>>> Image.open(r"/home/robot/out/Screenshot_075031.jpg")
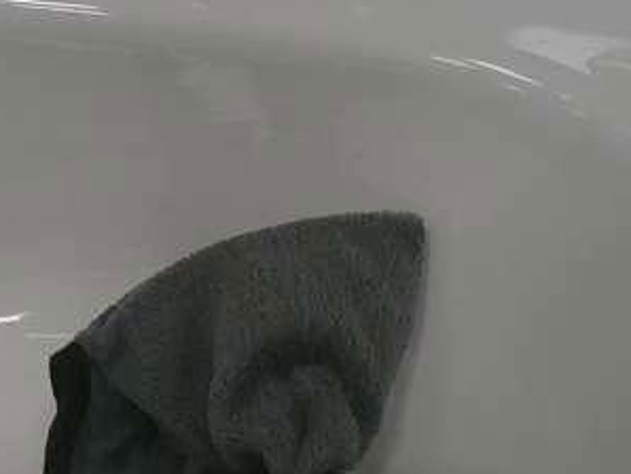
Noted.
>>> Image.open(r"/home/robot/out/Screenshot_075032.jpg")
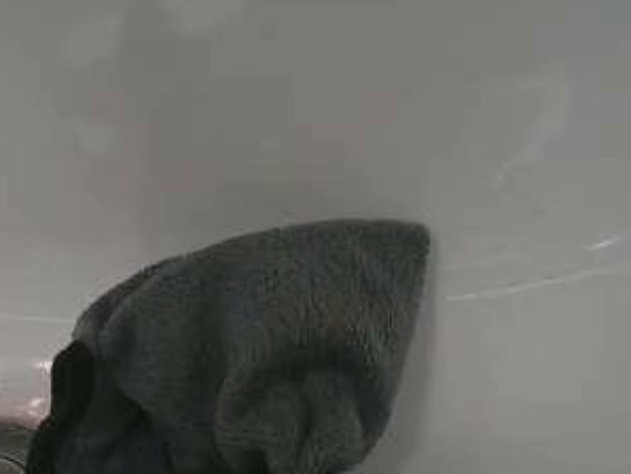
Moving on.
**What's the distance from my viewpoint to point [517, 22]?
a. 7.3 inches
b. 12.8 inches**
a

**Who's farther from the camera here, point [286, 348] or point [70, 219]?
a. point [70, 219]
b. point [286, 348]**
a

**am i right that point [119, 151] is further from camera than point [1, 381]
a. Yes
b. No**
b

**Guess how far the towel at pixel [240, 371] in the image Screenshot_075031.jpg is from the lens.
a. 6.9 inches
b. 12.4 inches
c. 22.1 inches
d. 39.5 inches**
a

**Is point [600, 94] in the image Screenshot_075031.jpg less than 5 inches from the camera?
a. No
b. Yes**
a

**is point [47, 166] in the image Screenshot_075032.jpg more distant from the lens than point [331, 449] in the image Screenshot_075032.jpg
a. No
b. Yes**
b

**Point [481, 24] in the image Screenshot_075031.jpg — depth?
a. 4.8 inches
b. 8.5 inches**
b

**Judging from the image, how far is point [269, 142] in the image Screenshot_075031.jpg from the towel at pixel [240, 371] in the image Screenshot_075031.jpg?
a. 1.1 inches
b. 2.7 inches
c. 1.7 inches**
b

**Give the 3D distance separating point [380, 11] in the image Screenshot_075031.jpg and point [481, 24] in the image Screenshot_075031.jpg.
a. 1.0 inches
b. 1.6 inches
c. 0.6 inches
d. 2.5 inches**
a

